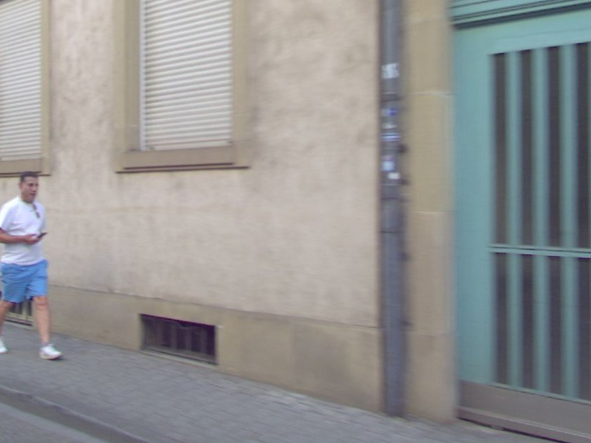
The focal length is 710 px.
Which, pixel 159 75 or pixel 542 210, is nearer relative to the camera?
pixel 542 210

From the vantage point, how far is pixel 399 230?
4816 millimetres

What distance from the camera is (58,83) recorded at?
7.09m

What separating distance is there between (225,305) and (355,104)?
76.5 inches

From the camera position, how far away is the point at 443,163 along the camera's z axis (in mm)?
4749

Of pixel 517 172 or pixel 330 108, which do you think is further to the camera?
pixel 330 108

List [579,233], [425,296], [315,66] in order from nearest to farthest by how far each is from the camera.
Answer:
1. [579,233]
2. [425,296]
3. [315,66]

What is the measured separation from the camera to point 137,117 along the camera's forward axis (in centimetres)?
657

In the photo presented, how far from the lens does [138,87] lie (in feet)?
21.6

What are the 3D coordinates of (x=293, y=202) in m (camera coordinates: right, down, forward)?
(-0.02, -0.14, 5.36)

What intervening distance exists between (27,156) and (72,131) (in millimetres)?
1134

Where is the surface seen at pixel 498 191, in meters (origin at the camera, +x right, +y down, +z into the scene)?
(1.31, -0.19, 4.78)

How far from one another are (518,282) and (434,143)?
101cm

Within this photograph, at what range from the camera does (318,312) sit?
5.25 m

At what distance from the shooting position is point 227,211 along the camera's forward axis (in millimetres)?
5760

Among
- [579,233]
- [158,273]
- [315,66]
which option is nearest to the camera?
[579,233]

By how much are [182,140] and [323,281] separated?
6.50 ft

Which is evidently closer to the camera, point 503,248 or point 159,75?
point 503,248

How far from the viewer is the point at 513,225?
4734mm

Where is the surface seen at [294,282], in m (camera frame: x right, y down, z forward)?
(-0.02, 0.44, 5.35)

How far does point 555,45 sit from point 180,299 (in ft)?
11.4

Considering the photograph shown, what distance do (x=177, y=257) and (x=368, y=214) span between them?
1.92m

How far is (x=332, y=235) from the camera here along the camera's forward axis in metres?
5.13
